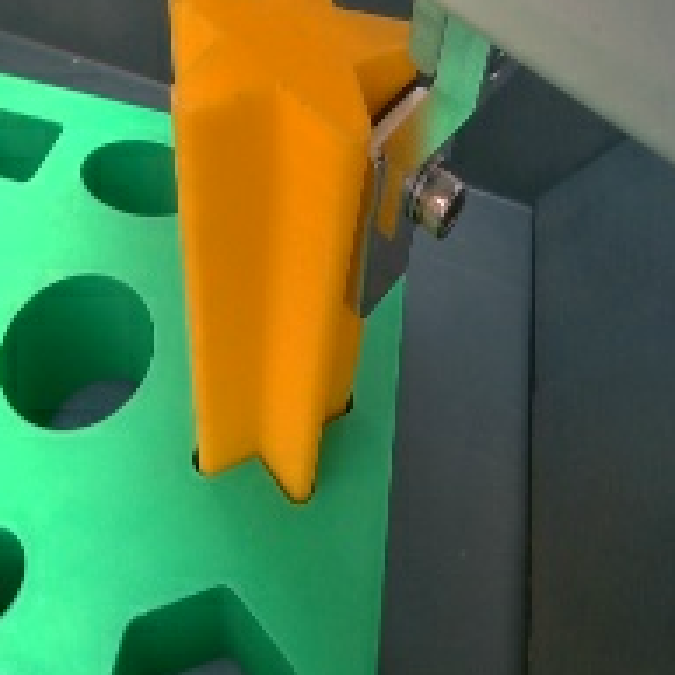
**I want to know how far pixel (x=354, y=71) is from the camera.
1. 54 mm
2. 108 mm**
2.

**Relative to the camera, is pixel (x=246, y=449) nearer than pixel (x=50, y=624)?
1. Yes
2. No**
2.

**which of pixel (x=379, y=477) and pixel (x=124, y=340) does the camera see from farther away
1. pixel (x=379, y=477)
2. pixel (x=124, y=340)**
2.

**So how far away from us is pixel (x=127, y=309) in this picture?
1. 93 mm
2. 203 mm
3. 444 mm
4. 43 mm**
2.

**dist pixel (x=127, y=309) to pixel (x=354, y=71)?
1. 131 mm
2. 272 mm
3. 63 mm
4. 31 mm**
1.

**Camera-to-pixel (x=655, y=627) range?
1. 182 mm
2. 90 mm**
1.

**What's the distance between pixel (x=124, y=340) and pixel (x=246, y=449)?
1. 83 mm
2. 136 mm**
1.

